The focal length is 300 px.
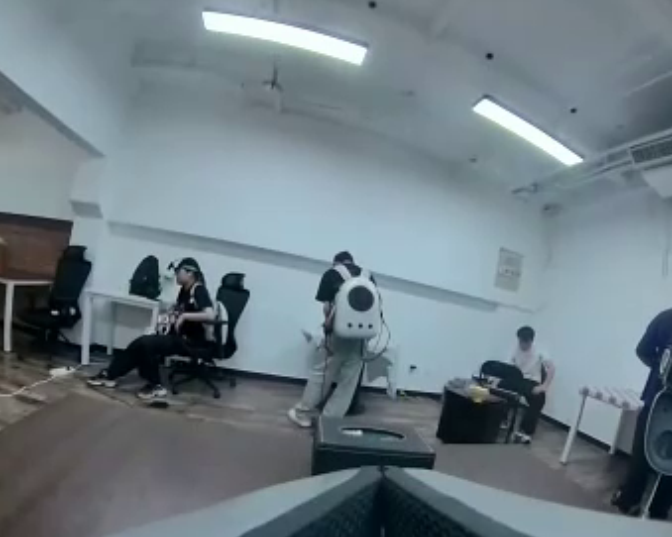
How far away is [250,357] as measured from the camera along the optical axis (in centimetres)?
342.5

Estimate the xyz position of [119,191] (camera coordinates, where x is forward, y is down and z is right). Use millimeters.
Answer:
(3248, -969, -2548)

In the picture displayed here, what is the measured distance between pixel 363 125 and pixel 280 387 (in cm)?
329.3

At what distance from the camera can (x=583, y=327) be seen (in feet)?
10.175

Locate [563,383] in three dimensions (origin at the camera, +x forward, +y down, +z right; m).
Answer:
(3.155, 1.487, 3.072)

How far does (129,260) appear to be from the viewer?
326.2 centimetres

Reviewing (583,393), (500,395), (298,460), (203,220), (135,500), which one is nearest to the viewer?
(135,500)

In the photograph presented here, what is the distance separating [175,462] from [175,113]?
402.9 centimetres

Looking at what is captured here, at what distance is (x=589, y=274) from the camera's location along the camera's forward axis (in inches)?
126.43

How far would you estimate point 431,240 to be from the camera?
148.49 inches

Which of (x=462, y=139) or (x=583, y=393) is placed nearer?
(x=583, y=393)

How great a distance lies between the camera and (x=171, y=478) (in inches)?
16.73

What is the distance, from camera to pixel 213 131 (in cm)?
344.8

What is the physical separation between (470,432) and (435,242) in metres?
2.382

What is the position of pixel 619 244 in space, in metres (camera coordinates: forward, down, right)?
(2.862, -0.445, 3.547)

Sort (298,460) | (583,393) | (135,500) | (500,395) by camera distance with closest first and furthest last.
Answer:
(135,500)
(298,460)
(583,393)
(500,395)

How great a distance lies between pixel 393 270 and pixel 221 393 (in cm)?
240.9

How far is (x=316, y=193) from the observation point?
3596 millimetres

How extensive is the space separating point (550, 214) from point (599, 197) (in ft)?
2.824

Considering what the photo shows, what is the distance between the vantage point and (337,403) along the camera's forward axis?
2.243m

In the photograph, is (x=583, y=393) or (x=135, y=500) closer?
(x=135, y=500)

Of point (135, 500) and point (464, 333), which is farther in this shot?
point (464, 333)

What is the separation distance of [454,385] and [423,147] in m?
3.135
